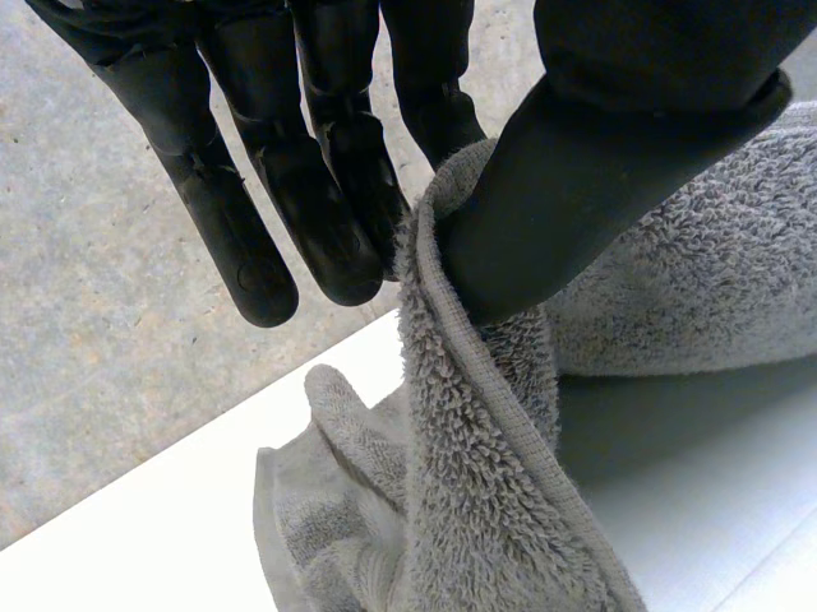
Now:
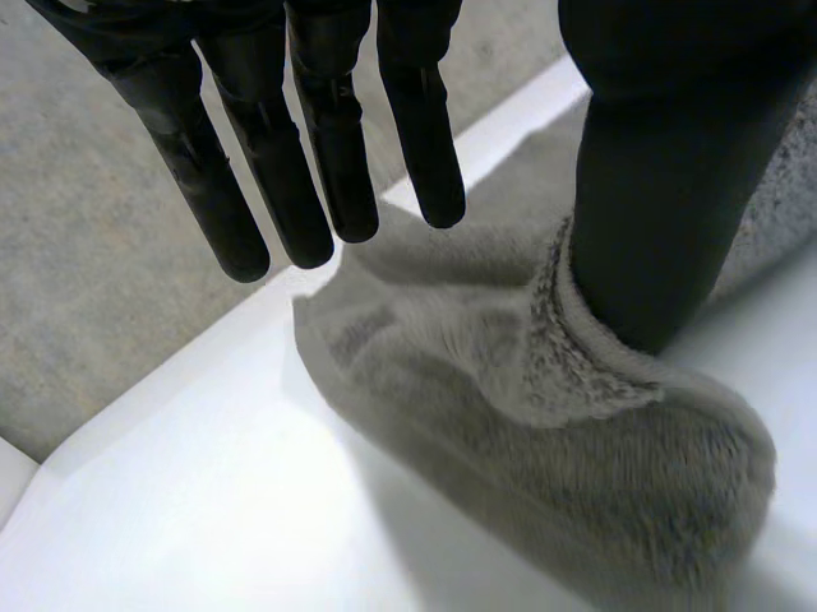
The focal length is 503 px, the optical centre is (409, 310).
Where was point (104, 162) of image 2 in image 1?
[89, 276]
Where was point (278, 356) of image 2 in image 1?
[236, 515]
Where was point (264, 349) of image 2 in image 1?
[222, 500]
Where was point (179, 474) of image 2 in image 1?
out of view
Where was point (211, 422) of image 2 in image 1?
[151, 590]
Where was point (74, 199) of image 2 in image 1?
[51, 309]
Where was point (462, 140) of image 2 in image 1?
hidden
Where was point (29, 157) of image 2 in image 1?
[14, 266]
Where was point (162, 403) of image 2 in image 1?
[101, 543]
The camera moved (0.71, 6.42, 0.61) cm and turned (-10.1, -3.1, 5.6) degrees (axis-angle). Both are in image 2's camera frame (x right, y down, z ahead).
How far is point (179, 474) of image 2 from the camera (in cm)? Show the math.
In image 1: out of view, so can't triangulate
Estimated depth ~ 35.6 cm
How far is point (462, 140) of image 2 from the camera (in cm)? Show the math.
In image 1: hidden, so can't triangulate
Estimated depth ~ 66.0 cm
